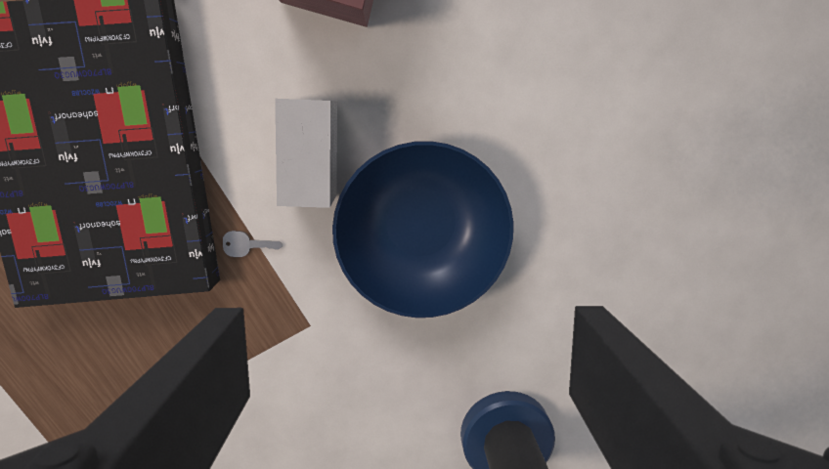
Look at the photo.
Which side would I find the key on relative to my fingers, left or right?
Left!

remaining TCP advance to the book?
About 31.1 cm, forward only.

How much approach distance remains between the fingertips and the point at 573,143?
I'd say 35.7 cm.

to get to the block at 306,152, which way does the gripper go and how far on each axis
It's 7.8 cm left, 2.5 cm up and 29.0 cm forward.

